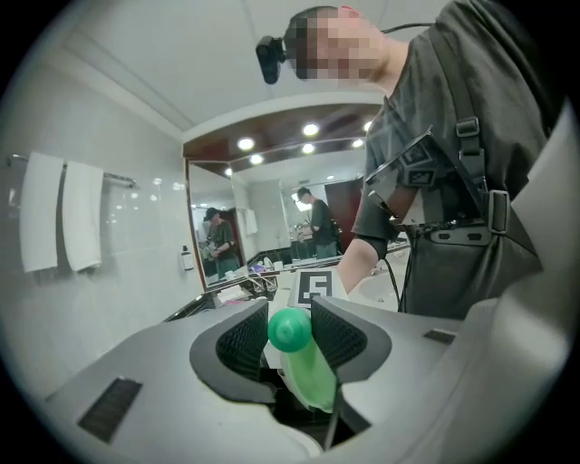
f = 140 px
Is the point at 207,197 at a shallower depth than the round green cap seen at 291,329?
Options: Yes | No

No

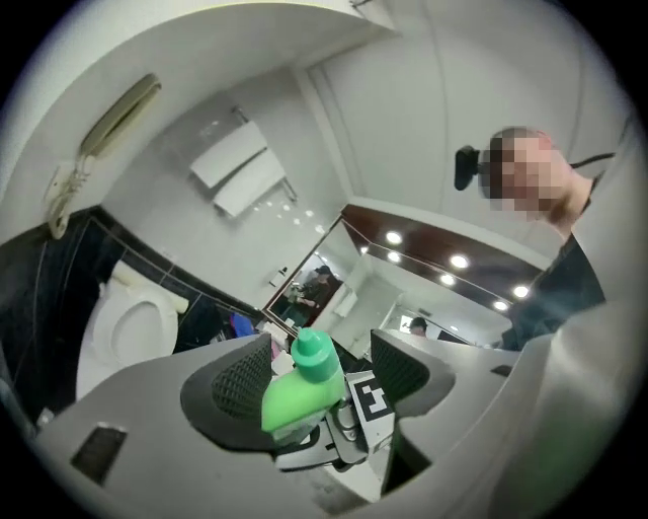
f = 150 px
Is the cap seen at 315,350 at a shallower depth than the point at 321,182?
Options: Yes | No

Yes

